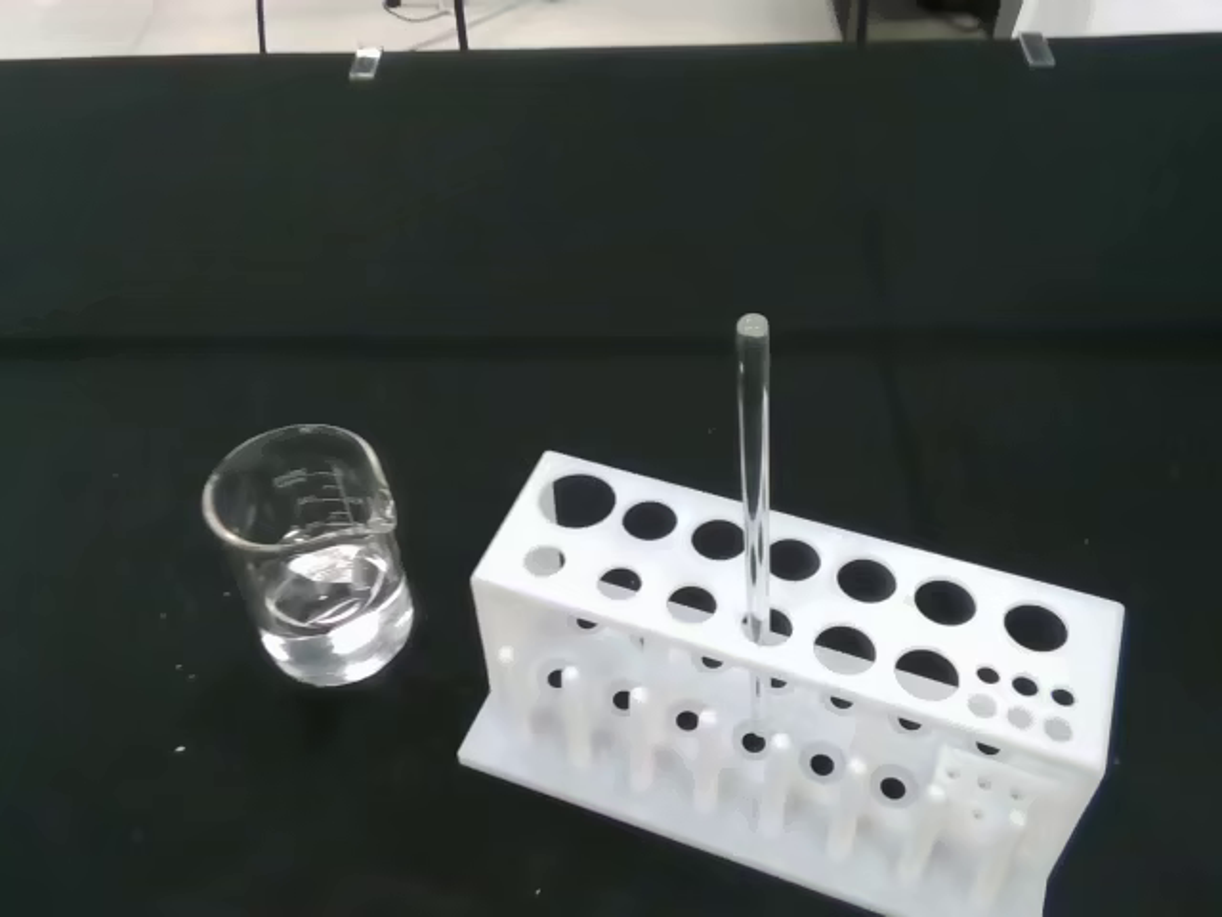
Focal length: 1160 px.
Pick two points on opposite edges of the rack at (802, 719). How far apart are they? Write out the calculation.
True span ≈ 22.5 cm
Opposite edges: (480, 618), (1097, 784)
Apparent span = sqrt((1097 - 480)^2 + (784 - 618)^2) = 639 px
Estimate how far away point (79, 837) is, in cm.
46.1
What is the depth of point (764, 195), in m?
0.75
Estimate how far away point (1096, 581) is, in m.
0.53
